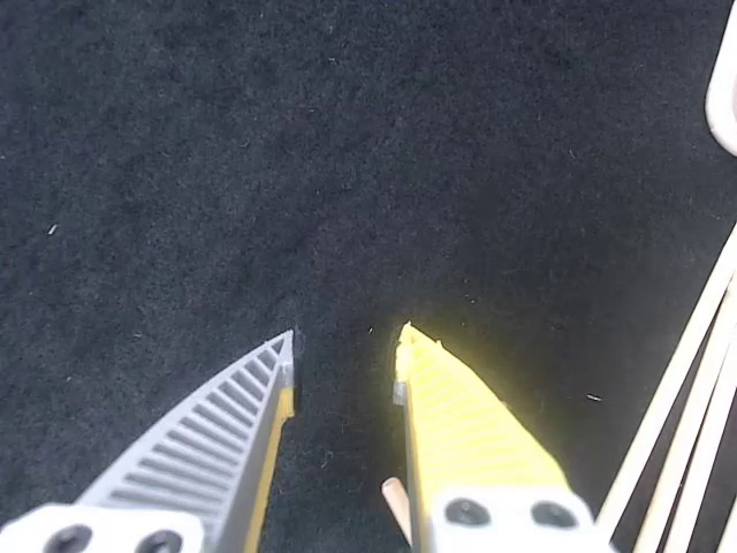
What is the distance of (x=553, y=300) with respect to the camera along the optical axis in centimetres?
16.8

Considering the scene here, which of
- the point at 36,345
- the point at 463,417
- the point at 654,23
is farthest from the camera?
the point at 654,23

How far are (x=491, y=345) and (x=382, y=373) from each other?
0.116 ft

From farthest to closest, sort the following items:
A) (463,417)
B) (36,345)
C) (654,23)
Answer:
(654,23), (36,345), (463,417)

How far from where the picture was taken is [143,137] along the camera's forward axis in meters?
0.159

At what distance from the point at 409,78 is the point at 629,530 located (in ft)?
0.523

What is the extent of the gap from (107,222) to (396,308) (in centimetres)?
9.0

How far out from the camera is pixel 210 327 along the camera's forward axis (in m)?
0.155

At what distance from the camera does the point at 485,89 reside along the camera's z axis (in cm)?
17.4

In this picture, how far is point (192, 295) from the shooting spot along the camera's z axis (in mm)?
156

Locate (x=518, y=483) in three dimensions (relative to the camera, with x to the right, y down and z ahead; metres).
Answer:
(0.026, 0.034, 0.084)

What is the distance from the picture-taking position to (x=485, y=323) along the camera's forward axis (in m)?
0.165

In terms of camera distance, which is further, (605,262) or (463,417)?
(605,262)

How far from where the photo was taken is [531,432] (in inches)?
6.42

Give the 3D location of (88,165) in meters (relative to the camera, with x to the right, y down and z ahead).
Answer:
(-0.080, -0.031, 0.157)

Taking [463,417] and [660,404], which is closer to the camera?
[463,417]

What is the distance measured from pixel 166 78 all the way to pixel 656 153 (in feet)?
0.531

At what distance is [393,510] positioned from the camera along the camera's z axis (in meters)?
0.155

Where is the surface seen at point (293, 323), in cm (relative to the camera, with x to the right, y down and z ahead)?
(-1.9, 1.6, 15.8)

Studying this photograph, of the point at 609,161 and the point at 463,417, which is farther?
the point at 609,161

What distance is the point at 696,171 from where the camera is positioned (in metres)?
0.178

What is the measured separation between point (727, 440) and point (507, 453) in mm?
126

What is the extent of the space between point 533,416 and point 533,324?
0.093 feet
